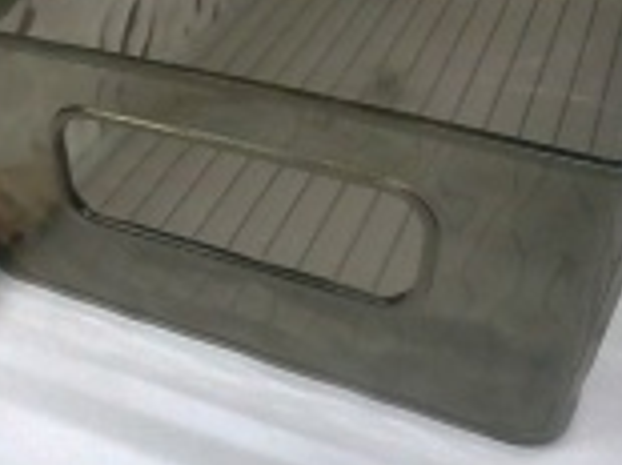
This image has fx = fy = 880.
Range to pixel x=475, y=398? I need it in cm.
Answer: The depth is 19.5 cm.
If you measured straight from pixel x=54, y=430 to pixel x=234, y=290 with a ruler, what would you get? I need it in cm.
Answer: It comes to 5.3 cm.
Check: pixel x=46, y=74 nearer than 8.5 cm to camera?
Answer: No
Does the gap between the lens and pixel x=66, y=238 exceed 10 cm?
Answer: Yes
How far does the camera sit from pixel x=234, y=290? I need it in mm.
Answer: 200 mm, roughly.
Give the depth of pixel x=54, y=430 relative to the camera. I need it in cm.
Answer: It's 19.4 cm away.
